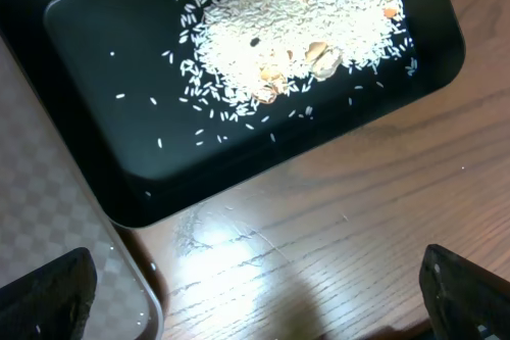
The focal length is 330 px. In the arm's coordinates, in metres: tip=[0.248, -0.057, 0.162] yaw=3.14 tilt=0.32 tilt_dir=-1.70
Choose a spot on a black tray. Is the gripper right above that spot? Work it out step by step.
Black tray: pixel (107, 14)
Going straight down, the gripper lands at: (243, 179)
Gap right in the picture ≈ -0.101 m
Gap up in the picture ≈ 0.121 m
Picture right, in the arm's axes = (cos(yaw), sin(yaw)) = (cos(3.14), sin(3.14)) = (-1.000, 0.002)
Picture up, in the arm's axes = (-sin(yaw), cos(yaw)) = (-0.002, -1.000)
Move = gap right × picture right + gap up × picture up = -0.101 × (-1.000, 0.002) + 0.121 × (-0.002, -1.000) = (0.101, -0.121) m
Target = tip + move = (0.248, -0.057) + (0.101, -0.121) = (0.349, -0.178) m
Length of the move = √(0.101² + (-0.121)²) = 0.158 m
Lined up (within 0.02 m)? 0.158 ≥ 0.02, so no
